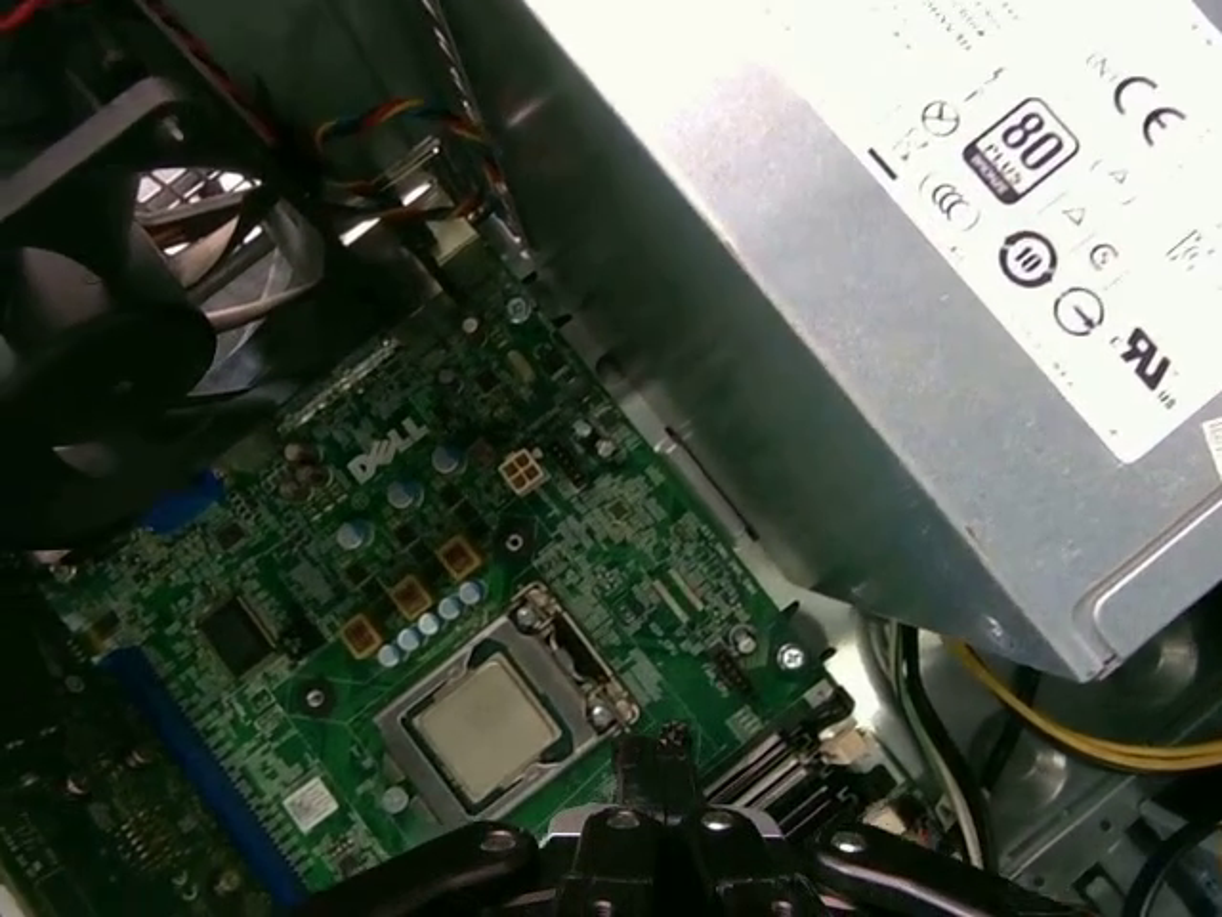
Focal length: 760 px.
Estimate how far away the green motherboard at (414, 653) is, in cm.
22.6
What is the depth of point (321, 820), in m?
0.221
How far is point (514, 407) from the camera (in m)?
0.230
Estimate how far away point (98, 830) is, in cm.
17.6
